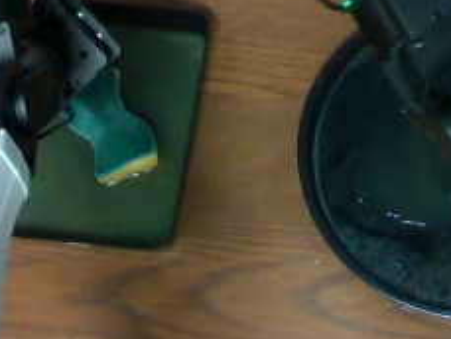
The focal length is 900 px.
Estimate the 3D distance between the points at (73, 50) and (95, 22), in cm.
3.1
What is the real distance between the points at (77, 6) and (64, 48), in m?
0.040
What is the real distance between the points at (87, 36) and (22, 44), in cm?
6.2
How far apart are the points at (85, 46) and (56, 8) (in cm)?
3.6
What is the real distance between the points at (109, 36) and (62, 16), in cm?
4.2
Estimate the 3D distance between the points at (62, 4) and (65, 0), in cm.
2.7
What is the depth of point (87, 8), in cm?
71.6
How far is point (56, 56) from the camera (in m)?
0.675
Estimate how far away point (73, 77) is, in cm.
70.9
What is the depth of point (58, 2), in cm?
69.3
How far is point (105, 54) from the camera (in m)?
0.706
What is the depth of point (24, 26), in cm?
60.6
